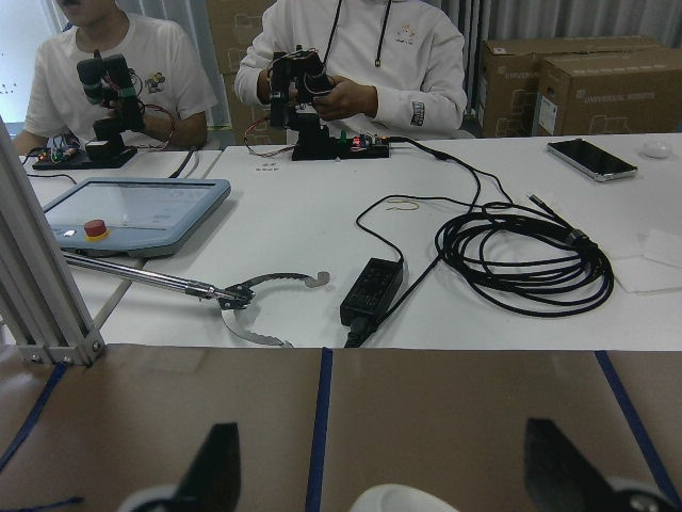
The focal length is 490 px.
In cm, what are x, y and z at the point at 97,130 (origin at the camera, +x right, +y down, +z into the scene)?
(-51.3, -25.2, 101.4)

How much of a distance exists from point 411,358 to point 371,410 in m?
0.064

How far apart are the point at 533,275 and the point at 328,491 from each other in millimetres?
395

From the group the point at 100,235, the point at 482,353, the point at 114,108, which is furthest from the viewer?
the point at 114,108

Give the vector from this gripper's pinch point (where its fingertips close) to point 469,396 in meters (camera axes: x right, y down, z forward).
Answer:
(0.088, 0.055, 0.237)

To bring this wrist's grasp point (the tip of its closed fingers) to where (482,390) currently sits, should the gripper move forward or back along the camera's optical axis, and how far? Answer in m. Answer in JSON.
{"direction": "forward", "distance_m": 0.240}

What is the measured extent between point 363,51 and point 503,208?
0.679 metres

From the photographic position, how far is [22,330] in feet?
1.401

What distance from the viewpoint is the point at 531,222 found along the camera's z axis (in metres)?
0.720

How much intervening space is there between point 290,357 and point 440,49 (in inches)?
43.67

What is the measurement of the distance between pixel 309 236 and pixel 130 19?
0.927 metres

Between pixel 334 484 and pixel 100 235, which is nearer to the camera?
pixel 334 484

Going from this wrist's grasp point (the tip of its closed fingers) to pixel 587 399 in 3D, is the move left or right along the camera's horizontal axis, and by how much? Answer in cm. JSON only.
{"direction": "right", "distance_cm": 17.8}

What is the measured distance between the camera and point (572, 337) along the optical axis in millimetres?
546

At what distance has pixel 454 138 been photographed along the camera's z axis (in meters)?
1.326

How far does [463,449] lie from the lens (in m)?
0.358

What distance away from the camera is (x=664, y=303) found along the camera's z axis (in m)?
0.580

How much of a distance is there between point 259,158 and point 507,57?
6.508 feet

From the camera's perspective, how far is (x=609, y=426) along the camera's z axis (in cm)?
36.5

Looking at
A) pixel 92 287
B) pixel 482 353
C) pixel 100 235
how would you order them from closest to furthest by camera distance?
1. pixel 482 353
2. pixel 92 287
3. pixel 100 235

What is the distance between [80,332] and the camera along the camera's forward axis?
43.2 cm

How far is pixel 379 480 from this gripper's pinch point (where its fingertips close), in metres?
0.208

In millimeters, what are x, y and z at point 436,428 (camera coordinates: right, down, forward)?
(68, 133, 374)

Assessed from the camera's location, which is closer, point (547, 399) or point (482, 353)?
point (547, 399)

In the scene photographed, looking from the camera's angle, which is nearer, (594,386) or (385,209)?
(594,386)

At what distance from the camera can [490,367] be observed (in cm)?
41.9

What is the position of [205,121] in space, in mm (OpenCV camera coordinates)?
(-402, -375, 1399)
